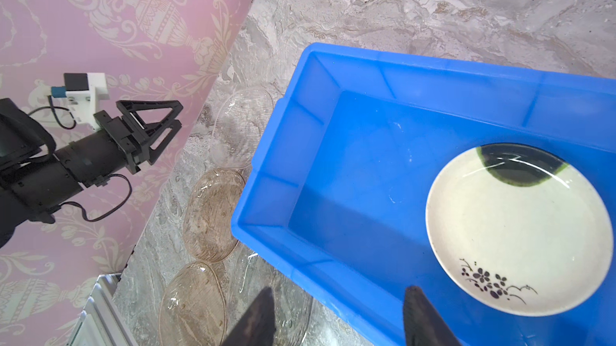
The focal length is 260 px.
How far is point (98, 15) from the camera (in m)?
0.455
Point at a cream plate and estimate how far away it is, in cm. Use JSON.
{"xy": [519, 223], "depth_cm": 26.2}
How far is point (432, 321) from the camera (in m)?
0.077
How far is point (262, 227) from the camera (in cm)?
34.4
